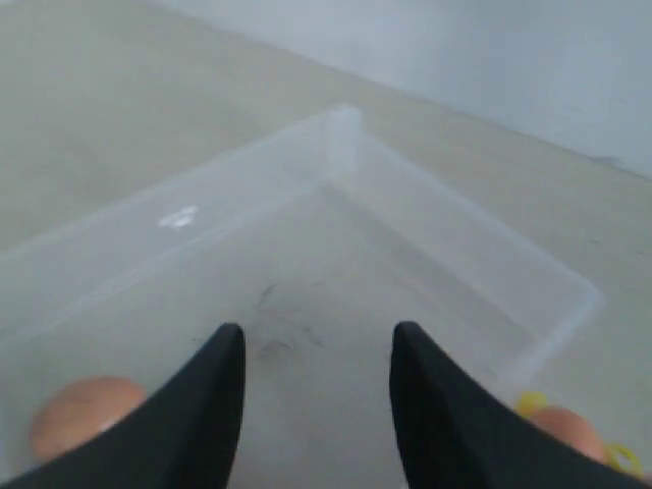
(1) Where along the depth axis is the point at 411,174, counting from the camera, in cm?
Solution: 39.5 centimeters
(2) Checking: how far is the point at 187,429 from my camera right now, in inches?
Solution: 3.3 inches
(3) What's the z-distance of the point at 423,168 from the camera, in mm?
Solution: 502 millimeters
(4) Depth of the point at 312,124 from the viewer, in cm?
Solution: 41.7 centimeters
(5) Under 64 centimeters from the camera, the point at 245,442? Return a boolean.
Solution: True
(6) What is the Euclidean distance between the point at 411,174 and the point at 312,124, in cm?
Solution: 9.2 centimeters
